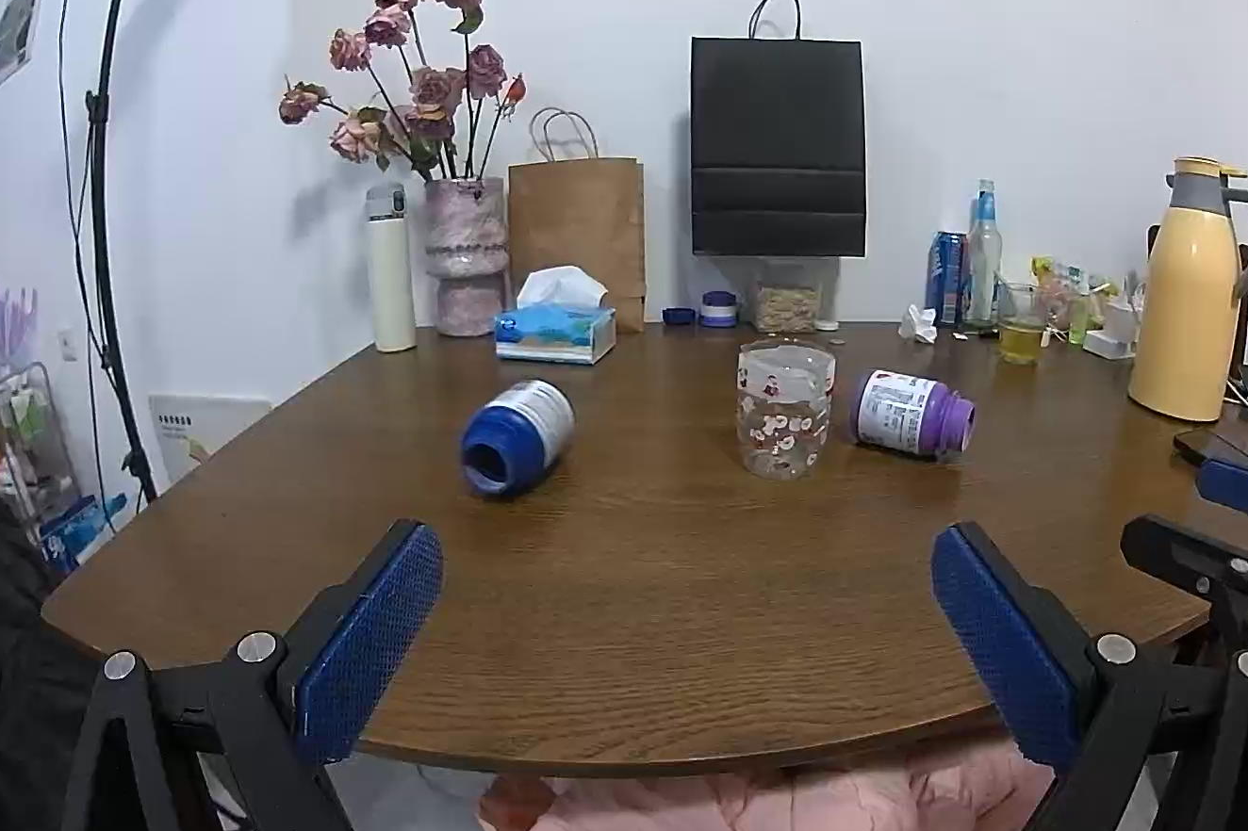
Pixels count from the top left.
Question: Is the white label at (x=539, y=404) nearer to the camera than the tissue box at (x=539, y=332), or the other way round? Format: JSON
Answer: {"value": "white label"}

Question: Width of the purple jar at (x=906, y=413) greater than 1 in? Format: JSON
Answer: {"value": true}

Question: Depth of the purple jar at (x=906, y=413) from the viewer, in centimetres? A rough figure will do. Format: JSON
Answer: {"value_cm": 44}

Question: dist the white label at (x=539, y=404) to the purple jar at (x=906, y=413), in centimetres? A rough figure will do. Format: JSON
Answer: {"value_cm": 28}

